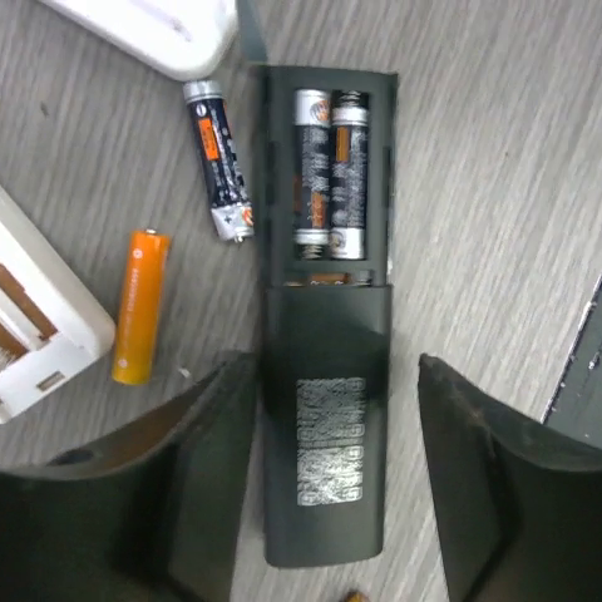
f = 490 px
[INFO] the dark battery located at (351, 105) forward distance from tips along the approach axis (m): 0.047
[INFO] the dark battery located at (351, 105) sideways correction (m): right 0.005
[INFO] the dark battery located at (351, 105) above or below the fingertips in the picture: above
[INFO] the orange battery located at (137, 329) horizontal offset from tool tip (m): left 0.055
